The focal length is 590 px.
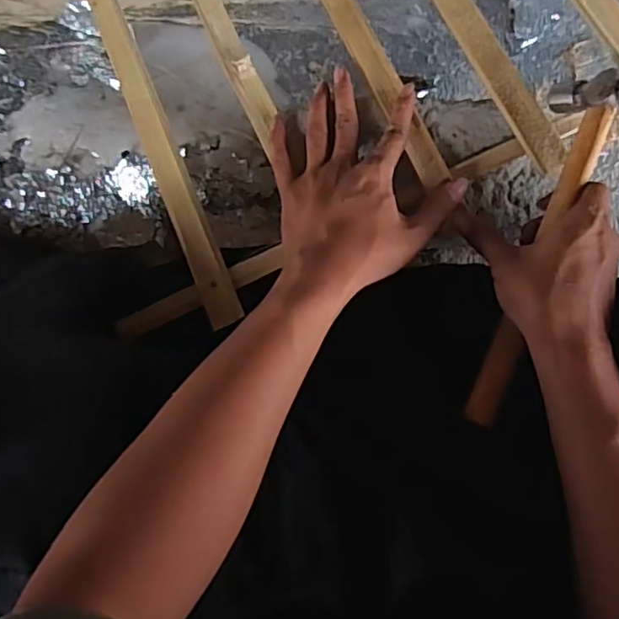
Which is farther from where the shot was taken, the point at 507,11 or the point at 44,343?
the point at 507,11

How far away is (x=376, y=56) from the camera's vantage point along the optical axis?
464 mm

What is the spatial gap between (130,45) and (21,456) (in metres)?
0.34

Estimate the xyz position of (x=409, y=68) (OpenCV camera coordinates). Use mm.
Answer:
(97, -233, 556)

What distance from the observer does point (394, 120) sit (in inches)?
17.49

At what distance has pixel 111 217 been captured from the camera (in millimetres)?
558

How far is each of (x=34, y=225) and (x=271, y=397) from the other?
32.5 centimetres

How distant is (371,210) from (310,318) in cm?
9.2

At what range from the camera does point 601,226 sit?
0.38 metres

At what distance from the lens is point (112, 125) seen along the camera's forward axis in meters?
0.54

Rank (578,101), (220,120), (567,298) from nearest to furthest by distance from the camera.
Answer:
(567,298) < (578,101) < (220,120)

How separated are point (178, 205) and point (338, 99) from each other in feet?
0.49

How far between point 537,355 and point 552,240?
7.6 cm

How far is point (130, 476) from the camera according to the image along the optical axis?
12.39 inches

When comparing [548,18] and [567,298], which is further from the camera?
[548,18]

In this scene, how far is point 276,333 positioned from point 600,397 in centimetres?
19.4

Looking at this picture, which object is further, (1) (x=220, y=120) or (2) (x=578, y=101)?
(1) (x=220, y=120)

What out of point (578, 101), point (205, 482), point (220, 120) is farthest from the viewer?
point (220, 120)

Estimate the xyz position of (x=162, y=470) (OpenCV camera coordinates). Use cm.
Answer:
(-7.7, 8.5, 31.6)

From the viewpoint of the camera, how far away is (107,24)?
487 millimetres

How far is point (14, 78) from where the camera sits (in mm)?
549

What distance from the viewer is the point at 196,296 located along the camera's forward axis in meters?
0.46

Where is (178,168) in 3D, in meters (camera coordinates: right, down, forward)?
(-0.104, -0.113, 0.467)
